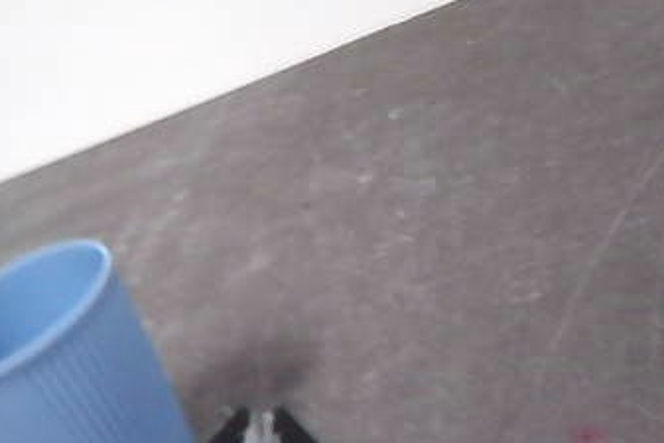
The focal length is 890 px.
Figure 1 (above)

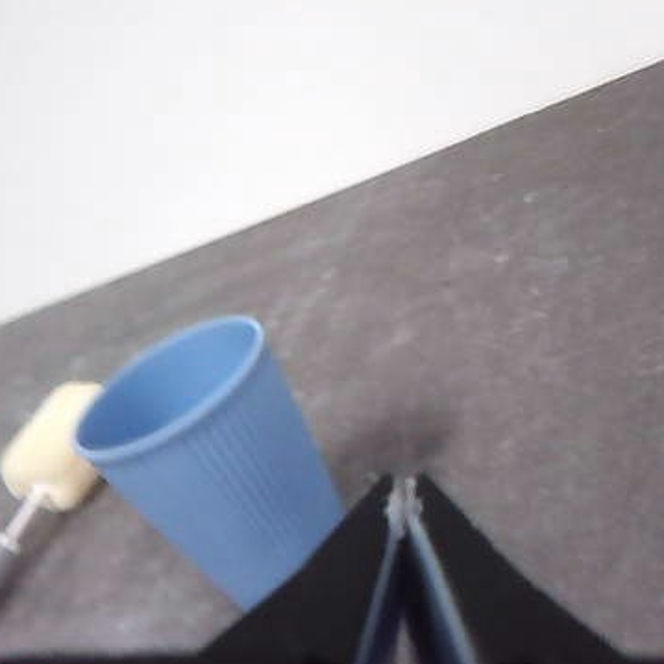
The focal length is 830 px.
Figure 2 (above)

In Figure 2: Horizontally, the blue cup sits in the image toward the left.
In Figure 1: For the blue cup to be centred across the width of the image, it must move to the right.
